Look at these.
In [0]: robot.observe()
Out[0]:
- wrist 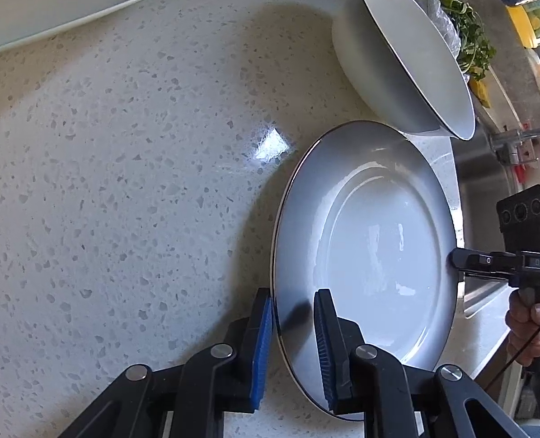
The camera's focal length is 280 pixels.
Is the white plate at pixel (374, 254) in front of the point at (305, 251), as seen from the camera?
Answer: No
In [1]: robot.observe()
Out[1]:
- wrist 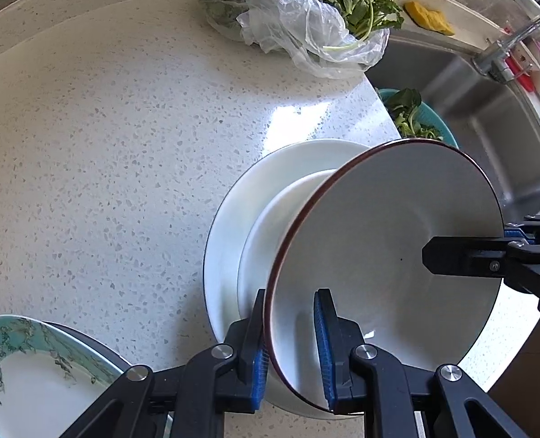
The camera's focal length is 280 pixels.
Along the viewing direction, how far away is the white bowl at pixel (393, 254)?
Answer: 12.4 centimeters
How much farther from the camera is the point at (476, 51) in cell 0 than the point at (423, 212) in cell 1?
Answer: 11.0 centimeters
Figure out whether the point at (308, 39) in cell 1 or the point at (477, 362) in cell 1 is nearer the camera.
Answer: The point at (308, 39) in cell 1
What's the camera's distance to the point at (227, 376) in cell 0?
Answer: 6.9 centimeters
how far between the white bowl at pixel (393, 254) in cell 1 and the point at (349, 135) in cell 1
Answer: 9.8 centimeters
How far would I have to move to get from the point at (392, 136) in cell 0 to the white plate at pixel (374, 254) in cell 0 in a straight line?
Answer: 7.9 centimeters
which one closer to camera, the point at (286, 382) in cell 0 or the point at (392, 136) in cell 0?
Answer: The point at (286, 382) in cell 0
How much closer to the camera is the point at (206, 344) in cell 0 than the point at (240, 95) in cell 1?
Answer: 7.3 centimeters
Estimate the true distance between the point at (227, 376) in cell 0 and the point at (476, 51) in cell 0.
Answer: 39.3 centimeters
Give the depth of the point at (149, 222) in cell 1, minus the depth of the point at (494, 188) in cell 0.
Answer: -51.1 centimeters
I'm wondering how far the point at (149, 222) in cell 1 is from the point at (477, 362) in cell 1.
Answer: 29.0 centimeters
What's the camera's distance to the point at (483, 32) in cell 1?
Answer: 41.7 centimeters
